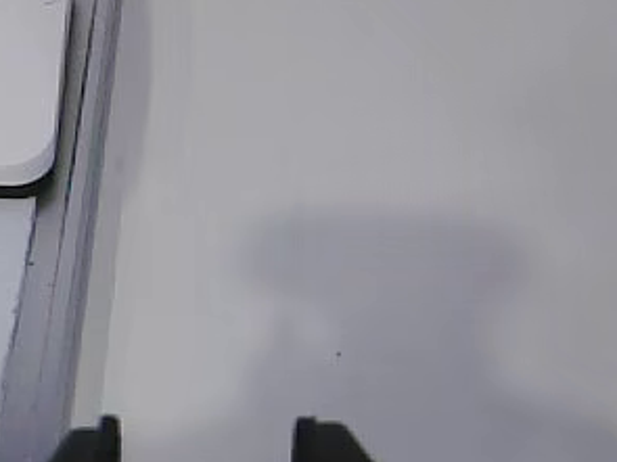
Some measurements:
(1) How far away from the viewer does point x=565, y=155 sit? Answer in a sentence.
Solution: In camera coordinates, point x=565, y=155 has a depth of 16.7 inches.
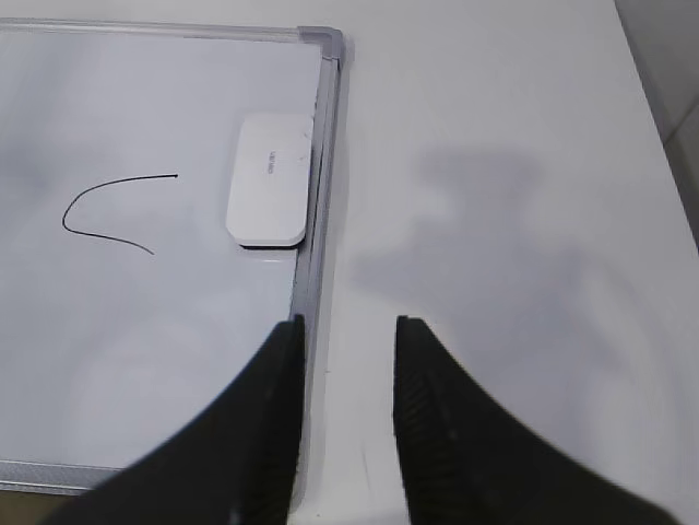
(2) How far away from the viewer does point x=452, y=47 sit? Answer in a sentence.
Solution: In camera coordinates, point x=452, y=47 has a depth of 22.0 inches.
